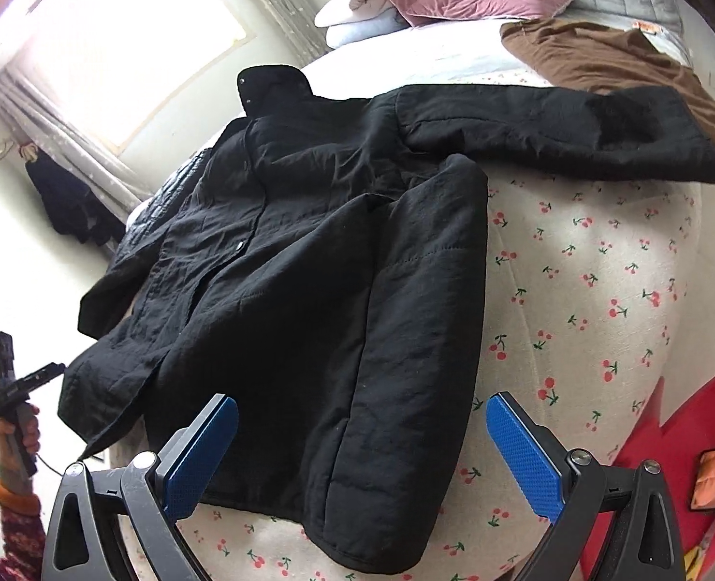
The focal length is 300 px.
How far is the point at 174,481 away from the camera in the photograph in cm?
6.0

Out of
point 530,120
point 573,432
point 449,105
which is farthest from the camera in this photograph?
point 449,105

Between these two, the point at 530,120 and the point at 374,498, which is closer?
the point at 374,498

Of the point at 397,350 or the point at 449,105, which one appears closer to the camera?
the point at 397,350

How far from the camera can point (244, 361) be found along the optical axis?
0.217 metres

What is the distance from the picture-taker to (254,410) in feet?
0.699

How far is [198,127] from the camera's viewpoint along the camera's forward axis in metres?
1.919

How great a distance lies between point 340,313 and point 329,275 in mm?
27

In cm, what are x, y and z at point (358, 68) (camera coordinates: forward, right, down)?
(82.5, 0.1, -75.4)

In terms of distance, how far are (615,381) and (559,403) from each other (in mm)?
45

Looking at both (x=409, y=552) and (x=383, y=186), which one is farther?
(x=383, y=186)

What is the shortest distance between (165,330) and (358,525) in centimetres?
36.9

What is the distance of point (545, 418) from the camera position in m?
0.148

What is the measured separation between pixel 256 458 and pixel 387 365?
132 mm

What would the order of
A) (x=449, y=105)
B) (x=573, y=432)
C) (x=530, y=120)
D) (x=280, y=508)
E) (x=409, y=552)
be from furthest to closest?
(x=449, y=105)
(x=530, y=120)
(x=280, y=508)
(x=573, y=432)
(x=409, y=552)

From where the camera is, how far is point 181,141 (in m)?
1.899

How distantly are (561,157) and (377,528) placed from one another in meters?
0.313

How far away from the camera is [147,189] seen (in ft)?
6.076

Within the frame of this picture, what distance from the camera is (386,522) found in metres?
0.107

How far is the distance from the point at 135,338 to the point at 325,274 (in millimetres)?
407

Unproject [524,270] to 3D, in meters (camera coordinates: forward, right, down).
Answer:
(0.208, 0.128, -0.017)

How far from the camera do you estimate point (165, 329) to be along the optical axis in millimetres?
358

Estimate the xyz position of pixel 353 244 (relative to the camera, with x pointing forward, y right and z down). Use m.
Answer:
(0.205, -0.003, -0.032)
